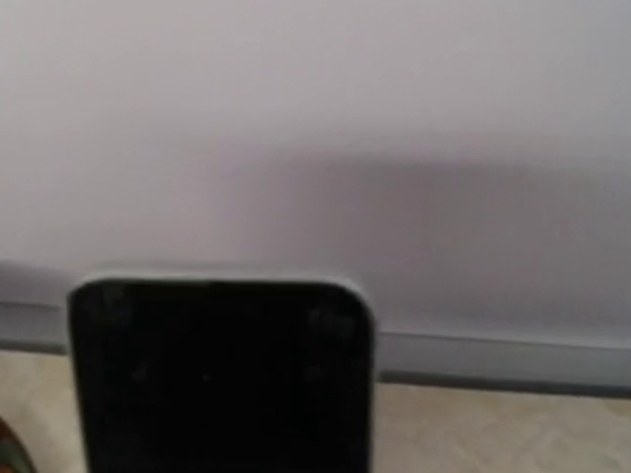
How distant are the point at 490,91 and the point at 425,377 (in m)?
0.15

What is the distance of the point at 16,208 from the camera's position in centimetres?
36.3

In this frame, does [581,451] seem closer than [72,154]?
No

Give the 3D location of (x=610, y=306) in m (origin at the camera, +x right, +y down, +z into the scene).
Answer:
(0.130, 0.030, 0.383)

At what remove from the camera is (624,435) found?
14.58 inches

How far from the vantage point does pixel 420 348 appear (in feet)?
1.34

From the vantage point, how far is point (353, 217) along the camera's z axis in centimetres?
35.0

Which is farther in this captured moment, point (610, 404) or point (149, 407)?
point (610, 404)

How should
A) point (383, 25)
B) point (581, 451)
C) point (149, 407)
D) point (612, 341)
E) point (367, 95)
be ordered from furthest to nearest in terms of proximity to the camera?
point (612, 341) > point (581, 451) > point (367, 95) > point (383, 25) > point (149, 407)

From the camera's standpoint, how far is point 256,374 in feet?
0.64

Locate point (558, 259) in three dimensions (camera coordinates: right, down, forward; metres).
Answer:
(0.099, 0.009, 0.360)

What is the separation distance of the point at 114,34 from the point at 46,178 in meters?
0.09

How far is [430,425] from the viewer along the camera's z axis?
0.37 metres

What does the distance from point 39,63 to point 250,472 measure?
0.17 meters

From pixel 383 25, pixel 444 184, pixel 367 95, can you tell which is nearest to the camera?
pixel 383 25

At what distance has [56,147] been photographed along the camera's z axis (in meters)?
0.33

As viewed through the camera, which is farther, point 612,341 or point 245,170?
point 612,341

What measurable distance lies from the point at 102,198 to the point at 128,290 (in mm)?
171

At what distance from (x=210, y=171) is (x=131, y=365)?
5.90 inches

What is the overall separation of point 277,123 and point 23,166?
0.11m

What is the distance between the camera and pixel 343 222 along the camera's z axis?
13.90 inches

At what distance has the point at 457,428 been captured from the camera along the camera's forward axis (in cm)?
37.2

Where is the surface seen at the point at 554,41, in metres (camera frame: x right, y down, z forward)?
(0.076, -0.062, 0.276)
